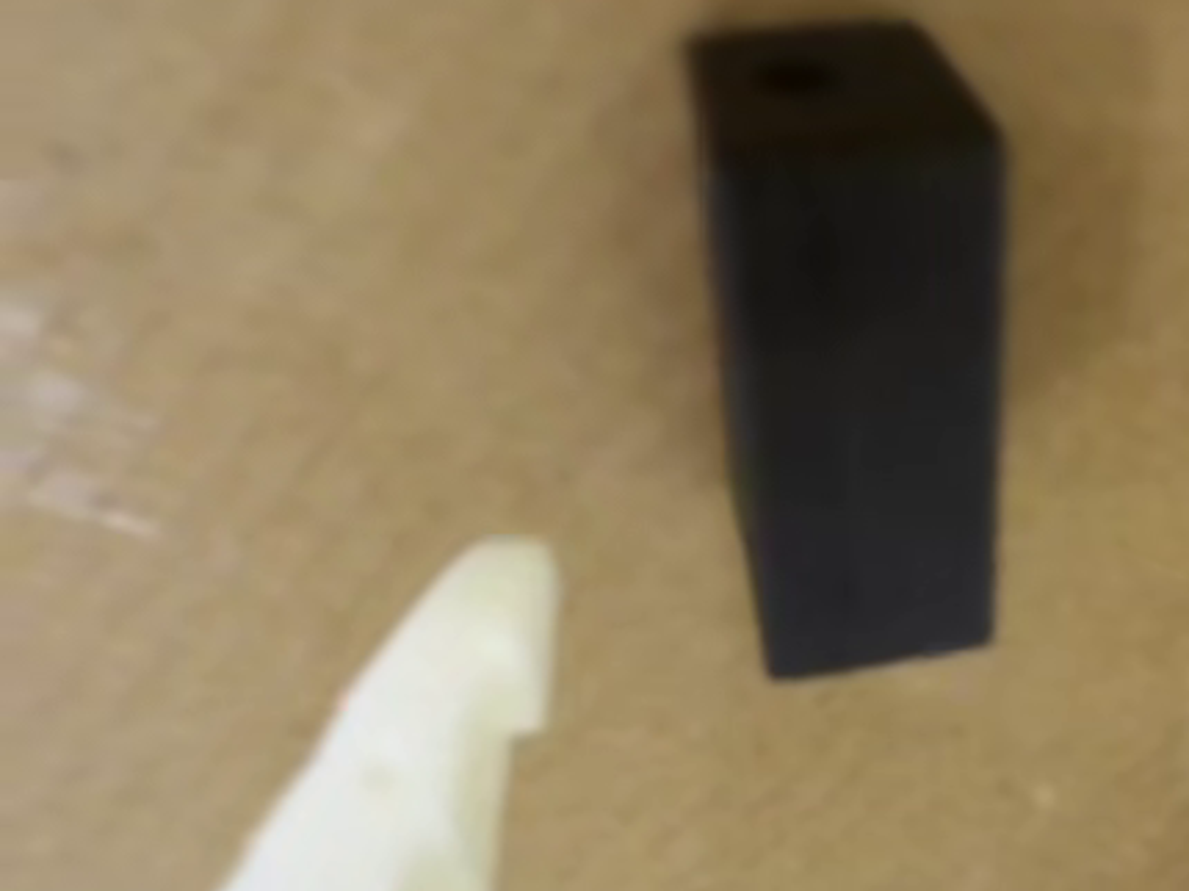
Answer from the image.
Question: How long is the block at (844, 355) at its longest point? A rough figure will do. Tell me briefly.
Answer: About 43 millimetres.

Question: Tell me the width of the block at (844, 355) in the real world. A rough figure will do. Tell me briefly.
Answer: About 17 millimetres, judging by the image.

